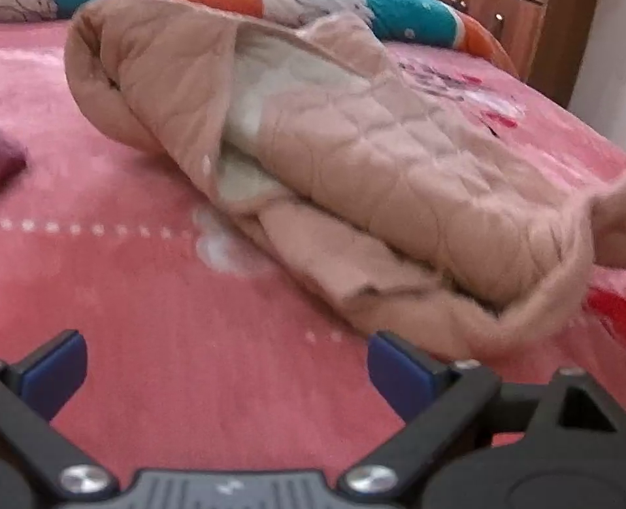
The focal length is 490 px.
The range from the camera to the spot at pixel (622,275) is 389mm.
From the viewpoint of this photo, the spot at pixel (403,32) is 1074mm away.
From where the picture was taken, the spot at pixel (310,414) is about 237mm away.
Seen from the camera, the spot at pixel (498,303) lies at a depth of 266mm.
